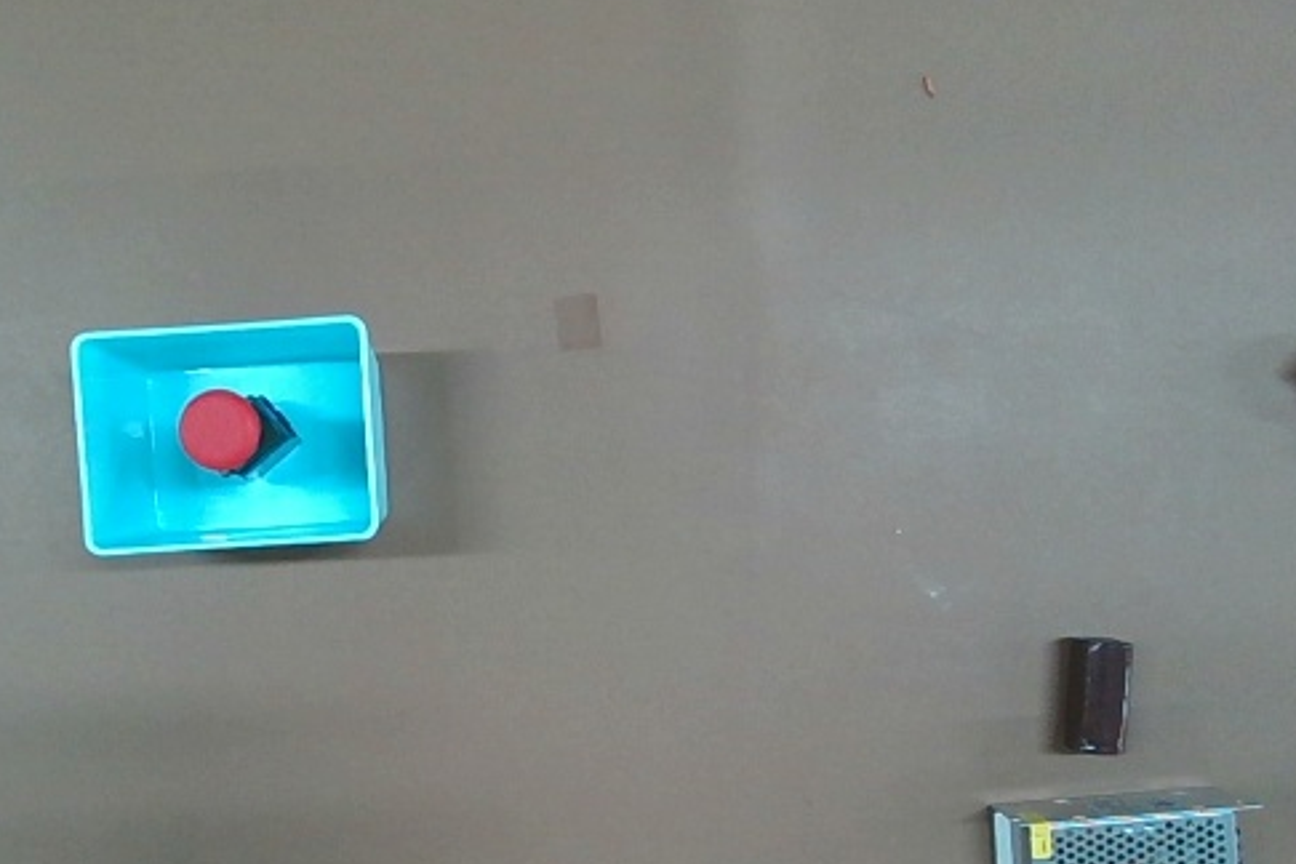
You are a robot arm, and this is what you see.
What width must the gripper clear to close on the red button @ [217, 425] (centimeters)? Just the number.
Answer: 3.8
